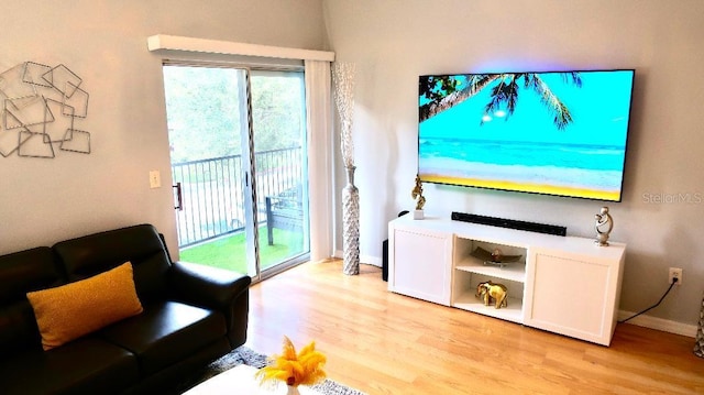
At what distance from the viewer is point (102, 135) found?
301 cm

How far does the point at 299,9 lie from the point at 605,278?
326cm

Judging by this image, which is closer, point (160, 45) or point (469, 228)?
point (160, 45)

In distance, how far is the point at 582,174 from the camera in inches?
130

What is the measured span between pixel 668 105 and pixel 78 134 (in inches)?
144

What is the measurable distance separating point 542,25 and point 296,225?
2.75 metres

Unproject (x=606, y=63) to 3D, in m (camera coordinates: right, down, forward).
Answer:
(1.70, -0.90, 3.21)

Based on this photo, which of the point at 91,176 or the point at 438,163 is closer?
the point at 91,176

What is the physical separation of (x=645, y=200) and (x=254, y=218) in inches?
116

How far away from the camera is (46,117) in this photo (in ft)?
9.02

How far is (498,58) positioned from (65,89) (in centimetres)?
292

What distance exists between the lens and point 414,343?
3168 millimetres

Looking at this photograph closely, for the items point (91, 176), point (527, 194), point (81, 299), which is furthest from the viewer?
point (527, 194)

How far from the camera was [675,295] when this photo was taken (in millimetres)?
3230

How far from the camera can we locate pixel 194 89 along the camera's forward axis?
3.91 m

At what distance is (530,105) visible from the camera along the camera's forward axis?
341 centimetres

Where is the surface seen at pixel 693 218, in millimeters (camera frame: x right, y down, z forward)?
(2203, 135, 3100)

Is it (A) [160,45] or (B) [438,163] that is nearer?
(A) [160,45]

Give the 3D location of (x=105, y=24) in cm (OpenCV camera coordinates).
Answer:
(-151, -106, 294)

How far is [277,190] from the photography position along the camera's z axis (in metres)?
4.47

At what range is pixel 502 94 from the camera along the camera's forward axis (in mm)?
3514

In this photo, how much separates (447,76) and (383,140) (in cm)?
85

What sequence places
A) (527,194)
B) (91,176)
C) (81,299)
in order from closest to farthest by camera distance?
(81,299), (91,176), (527,194)
